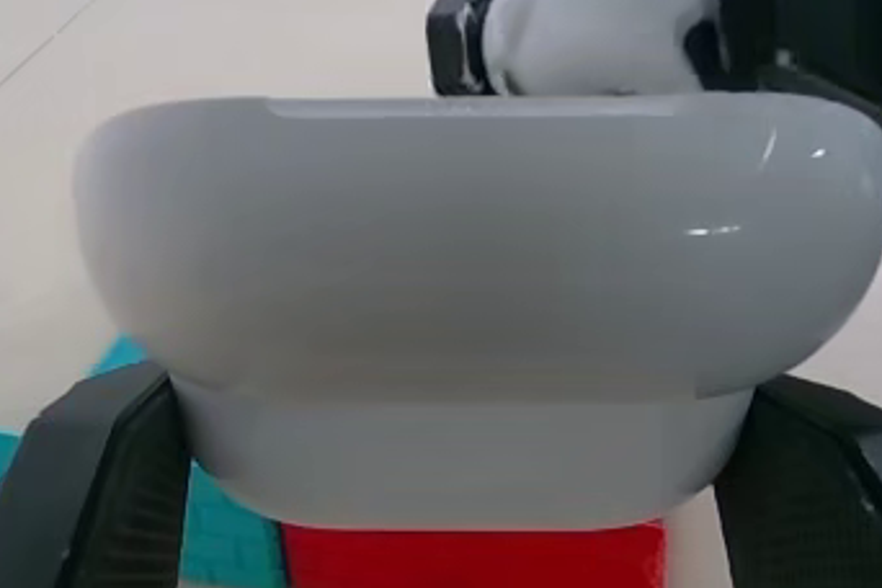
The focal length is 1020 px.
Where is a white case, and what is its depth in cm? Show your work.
Position in the image: (480, 310)
Opposite edges: (110, 316), (853, 308)
Span in pixels = sqrt((853 - 110)**2 + (316 - 308)**2) = 743 px
Real span ~ 5.3 cm
Distance from the camera = focal length * real span / span in pixels = 1020 * 5.3 / 743 = 7.3 cm
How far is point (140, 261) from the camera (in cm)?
7.2
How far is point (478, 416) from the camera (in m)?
0.081
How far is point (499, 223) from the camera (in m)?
0.069
